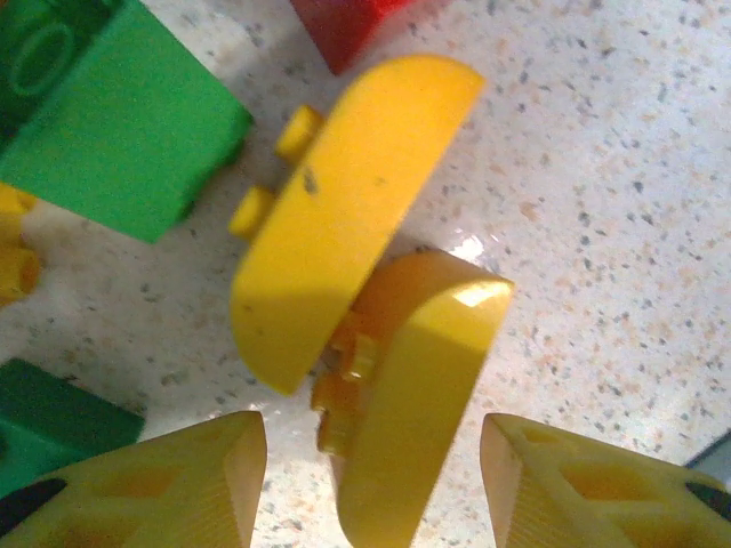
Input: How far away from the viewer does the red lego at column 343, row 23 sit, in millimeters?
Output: Looks like 75 millimeters.
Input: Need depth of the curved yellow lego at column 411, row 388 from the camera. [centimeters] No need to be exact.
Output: About 8 centimeters from the camera.
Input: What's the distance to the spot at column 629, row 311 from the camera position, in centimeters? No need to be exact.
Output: It's about 13 centimeters away.
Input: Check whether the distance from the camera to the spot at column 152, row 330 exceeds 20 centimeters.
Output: no
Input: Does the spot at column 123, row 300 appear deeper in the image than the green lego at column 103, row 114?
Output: yes
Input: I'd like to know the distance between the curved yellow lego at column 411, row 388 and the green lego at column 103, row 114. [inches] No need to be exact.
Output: 3 inches or so.
